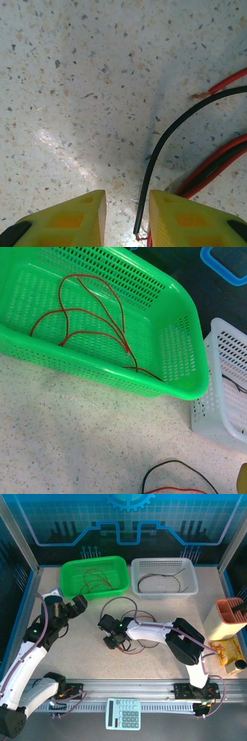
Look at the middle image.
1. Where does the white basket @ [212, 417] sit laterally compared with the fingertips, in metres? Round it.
Right: 0.16 m
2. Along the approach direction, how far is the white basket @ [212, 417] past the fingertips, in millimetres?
279 mm
